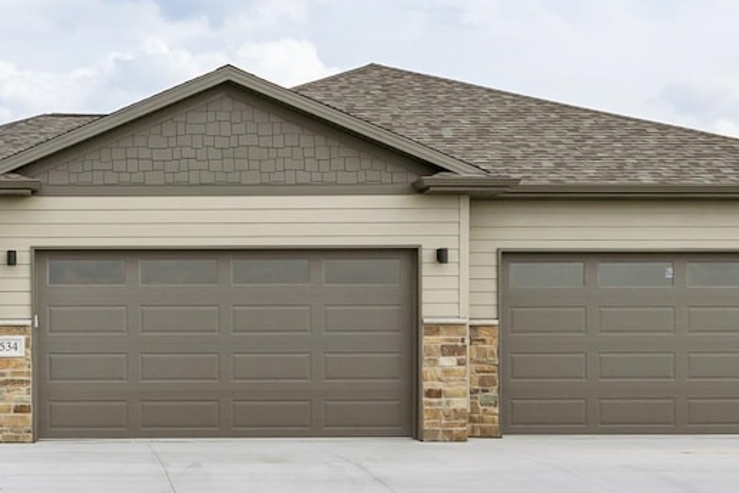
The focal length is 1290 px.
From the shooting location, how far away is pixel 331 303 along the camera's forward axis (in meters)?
15.2

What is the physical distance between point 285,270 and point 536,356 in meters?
3.29

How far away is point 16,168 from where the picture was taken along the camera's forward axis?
47.6ft

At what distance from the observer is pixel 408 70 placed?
21425 mm

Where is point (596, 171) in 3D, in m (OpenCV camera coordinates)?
(2.80, -0.93, 16.17)

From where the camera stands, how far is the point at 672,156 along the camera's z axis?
1693cm

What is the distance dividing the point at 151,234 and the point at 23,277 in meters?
1.53

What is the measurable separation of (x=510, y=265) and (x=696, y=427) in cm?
304

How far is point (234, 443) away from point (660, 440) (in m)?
5.10

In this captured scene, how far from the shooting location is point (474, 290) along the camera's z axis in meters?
15.7

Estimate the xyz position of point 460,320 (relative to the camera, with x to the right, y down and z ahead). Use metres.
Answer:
(1.05, 0.85, 15.09)

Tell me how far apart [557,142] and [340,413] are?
496 centimetres

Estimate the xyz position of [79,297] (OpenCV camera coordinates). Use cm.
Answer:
(-336, 59, 1488)

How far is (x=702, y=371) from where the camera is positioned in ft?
53.2

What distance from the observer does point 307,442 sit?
1475 cm

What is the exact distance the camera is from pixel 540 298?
52.5 feet

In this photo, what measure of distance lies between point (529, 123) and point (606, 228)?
299 centimetres

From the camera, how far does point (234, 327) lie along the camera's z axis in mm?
15074
